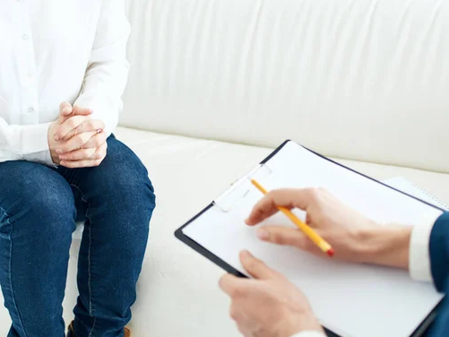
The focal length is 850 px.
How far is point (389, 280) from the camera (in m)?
0.98
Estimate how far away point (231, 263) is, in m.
1.01
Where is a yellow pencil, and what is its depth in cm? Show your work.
Position in the image: (301, 225)
Edge pixels: (251, 179), (334, 254)
Apparent span = √((334 − 251)² + (254 − 179)²) = 112 px
True span ≈ 12.5 cm
Distance = focal length × true span / apparent span = 850 × 12.5 / 112 = 94.9 cm
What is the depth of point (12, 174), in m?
1.23
